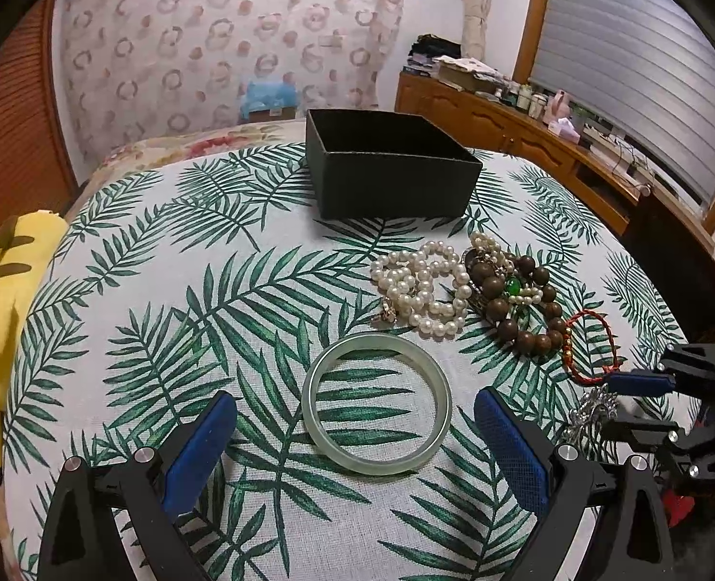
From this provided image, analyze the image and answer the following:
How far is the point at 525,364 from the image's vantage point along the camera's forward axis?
15.5 cm

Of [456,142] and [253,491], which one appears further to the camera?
[456,142]

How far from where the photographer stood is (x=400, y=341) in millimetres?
148

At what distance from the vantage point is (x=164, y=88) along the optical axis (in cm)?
123.7

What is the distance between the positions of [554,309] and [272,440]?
0.194 m

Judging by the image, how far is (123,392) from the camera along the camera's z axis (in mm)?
113

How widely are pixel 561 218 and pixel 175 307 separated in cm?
40.6

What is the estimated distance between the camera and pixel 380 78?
1.801m

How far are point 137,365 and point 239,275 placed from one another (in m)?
0.084

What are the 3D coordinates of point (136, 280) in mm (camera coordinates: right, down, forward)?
(-152, -9, 163)

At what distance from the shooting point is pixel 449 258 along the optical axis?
20.4 cm

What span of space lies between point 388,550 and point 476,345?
120 mm

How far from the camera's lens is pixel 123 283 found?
0.524ft

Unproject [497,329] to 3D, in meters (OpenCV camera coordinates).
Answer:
(0.084, 0.022, 0.162)

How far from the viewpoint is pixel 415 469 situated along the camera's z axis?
0.368 ft

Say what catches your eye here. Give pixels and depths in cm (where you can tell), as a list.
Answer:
- wooden cabinet (523,135): 115.2 cm
- open black box (390,166): 19.4 cm
- pale green jade bangle (375,405)
- yellow plush toy (1,317)
- pearl strand (422,287)

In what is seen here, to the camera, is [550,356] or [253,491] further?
[550,356]

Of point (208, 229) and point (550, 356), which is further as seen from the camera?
point (208, 229)
